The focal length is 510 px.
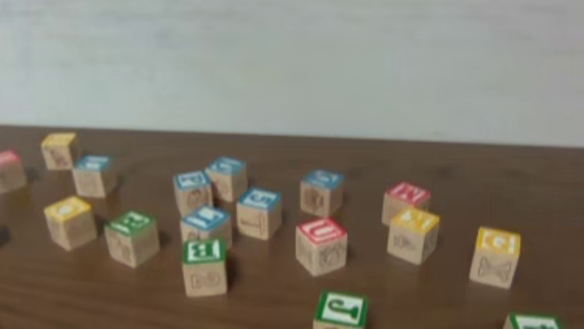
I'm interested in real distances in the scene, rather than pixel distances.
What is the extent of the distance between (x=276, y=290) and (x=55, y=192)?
271 millimetres

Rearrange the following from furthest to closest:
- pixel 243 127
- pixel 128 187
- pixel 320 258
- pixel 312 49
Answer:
pixel 243 127
pixel 312 49
pixel 128 187
pixel 320 258

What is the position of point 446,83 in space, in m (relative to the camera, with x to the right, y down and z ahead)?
(0.174, -0.090, 0.586)

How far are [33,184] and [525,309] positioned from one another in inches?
18.53

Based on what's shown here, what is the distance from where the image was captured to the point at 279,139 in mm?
622

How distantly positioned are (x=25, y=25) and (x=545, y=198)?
61.0 cm

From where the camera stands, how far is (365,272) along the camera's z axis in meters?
0.39

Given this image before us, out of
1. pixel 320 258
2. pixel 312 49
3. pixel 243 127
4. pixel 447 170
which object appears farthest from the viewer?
pixel 243 127

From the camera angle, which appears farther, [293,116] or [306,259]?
[293,116]

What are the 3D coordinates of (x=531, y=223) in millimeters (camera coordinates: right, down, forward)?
(215, 54, 455)

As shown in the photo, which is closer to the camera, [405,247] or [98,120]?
[405,247]

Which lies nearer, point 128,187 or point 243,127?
point 128,187

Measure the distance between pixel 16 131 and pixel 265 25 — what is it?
0.35 m

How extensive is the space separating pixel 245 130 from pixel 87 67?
206 mm

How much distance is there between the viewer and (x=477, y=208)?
0.48 meters

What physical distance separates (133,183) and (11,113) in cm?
26.3

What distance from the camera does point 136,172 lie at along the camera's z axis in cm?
54.2

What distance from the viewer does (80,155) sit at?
0.58 meters

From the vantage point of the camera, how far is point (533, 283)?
380mm

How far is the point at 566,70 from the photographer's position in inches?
22.31

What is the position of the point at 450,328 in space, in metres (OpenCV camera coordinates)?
(0.108, 0.111, 0.337)

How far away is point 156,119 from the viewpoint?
2.107 ft

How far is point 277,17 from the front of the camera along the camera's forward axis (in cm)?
57.5
